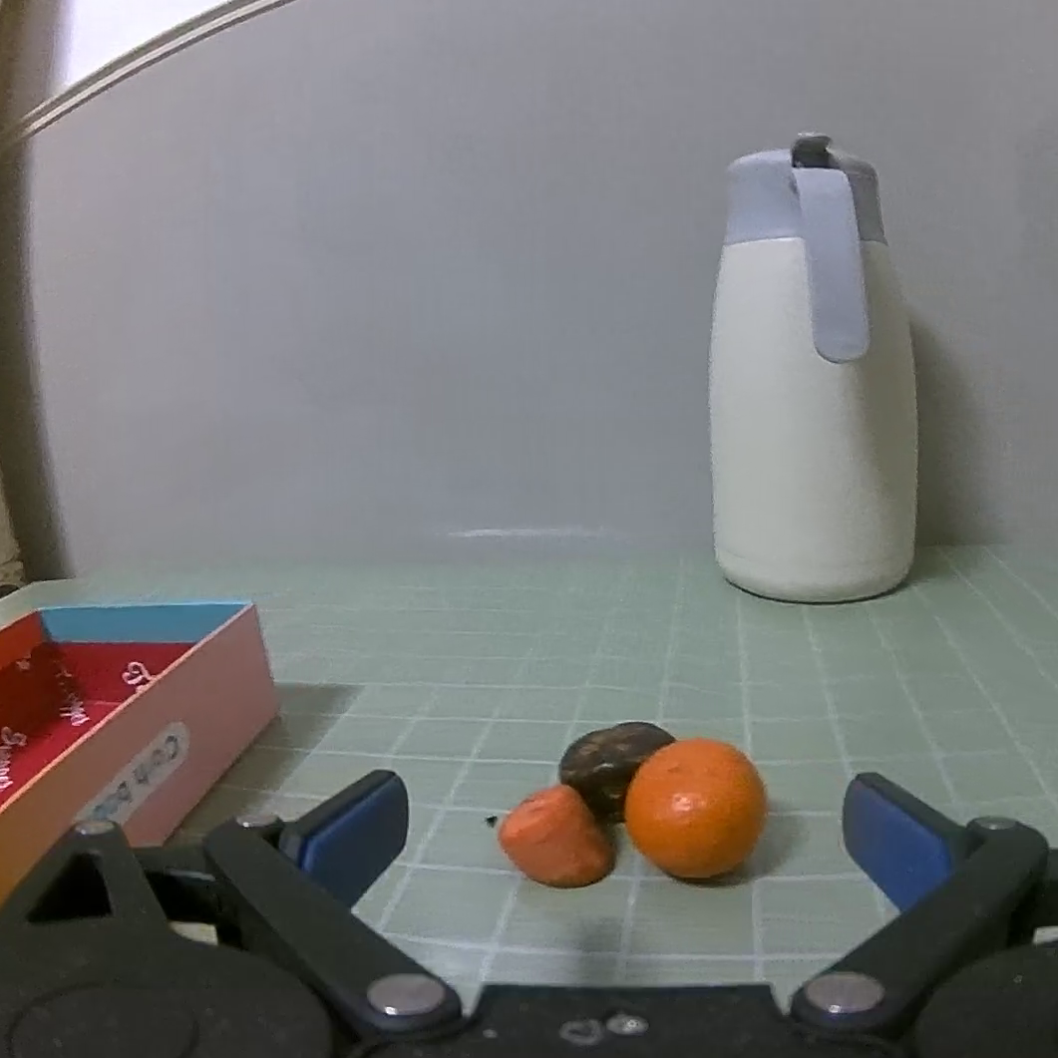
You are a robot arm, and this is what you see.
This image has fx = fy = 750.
1. If you reflected this image in a mirror held along its side edge, would the reflection show the dark brown fruit @ [598, 763] to the right or left of the grey lid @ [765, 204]?
right
2. The gripper is over the dark brown fruit @ [598, 763] and must go to the grey lid. Which way across the image should it move, right or left?
right
